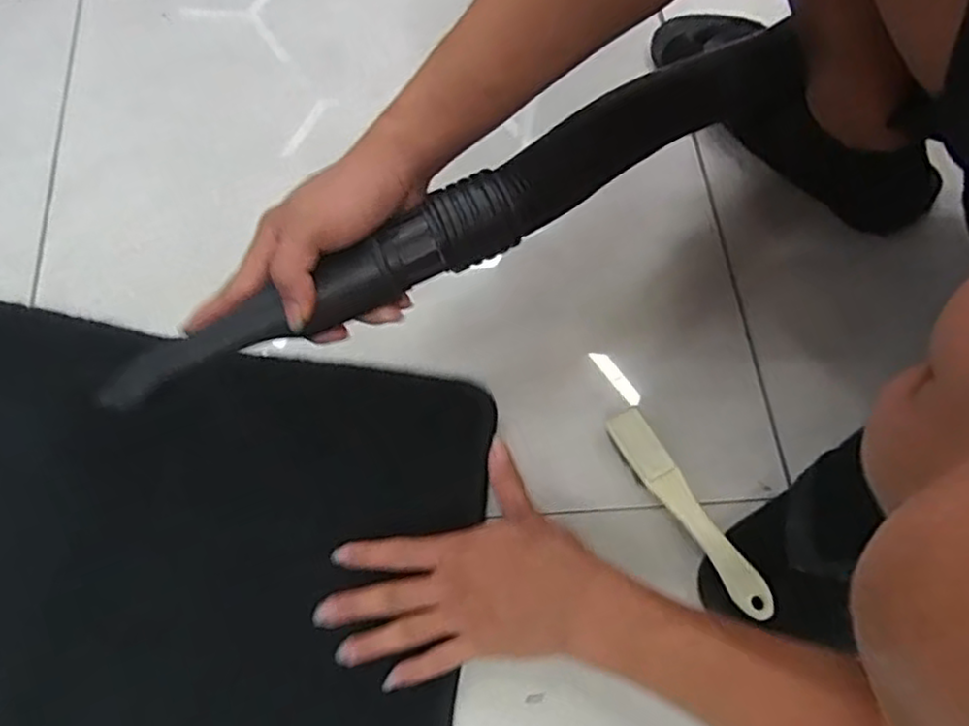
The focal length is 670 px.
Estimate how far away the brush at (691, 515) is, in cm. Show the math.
Edge pixels: (616, 416), (769, 621)
Real span across the line of sight: about 18.3 cm
Apparent span = sqrt((769 - 616)^2 + (621 - 416)^2) = 256 px
Distance from the camera = focal length * real span / apparent span = 670 * 18.3 / 256 = 47.9 cm
